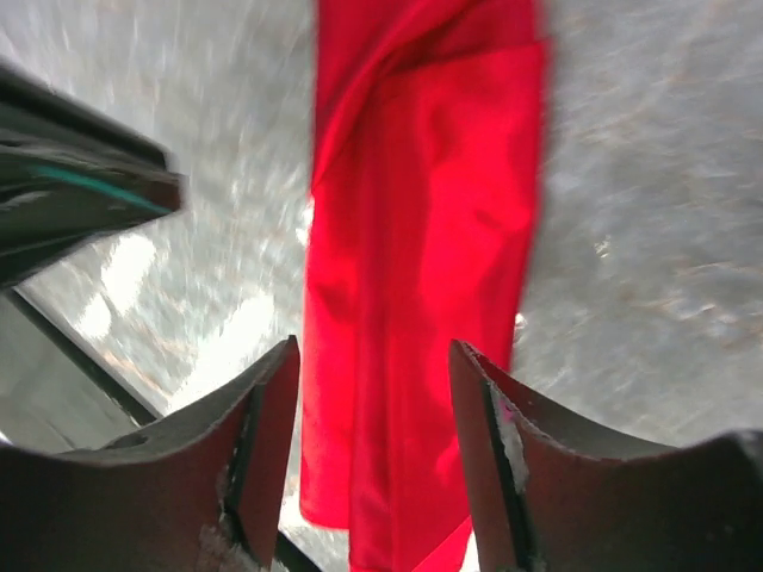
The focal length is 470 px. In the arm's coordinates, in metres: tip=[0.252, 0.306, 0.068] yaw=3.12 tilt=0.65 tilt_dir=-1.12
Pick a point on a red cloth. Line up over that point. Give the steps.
Red cloth: at (427, 92)
Going straight down, the gripper lands at: (407, 310)
Error right in the picture ≈ 0.004 m
Error up in the picture ≈ 0.081 m
Picture right, in the arm's axes = (cos(yaw), sin(yaw)) = (cos(3.12), sin(3.12)) = (-1.000, 0.022)
Picture up, in the arm's axes = (-sin(yaw), cos(yaw)) = (-0.022, -1.000)
Move = error right × picture right + error up × picture up = 0.004 × (-1.000, 0.022) + 0.081 × (-0.022, -1.000) = (-0.006, -0.081) m
Goal = tip + move = (0.252, 0.306) + (-0.006, -0.081) = (0.246, 0.225) m
Distance to move = √((-0.006)² + (-0.081)²) = 0.081 m
Lined up before the move (within 0.02 m)? 0.081 ≥ 0.02, so no
